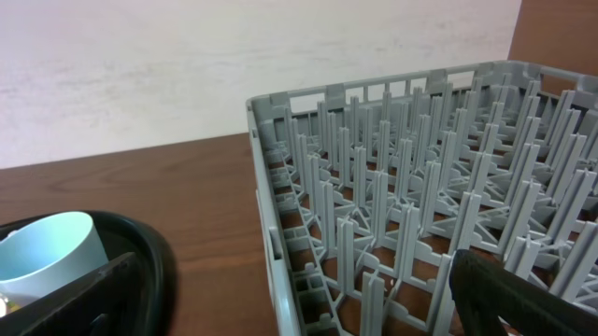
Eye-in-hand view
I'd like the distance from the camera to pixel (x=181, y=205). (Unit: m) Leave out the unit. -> 0.419
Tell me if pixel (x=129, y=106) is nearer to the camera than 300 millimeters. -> No.
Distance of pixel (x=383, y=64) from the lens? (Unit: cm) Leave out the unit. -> 58.7
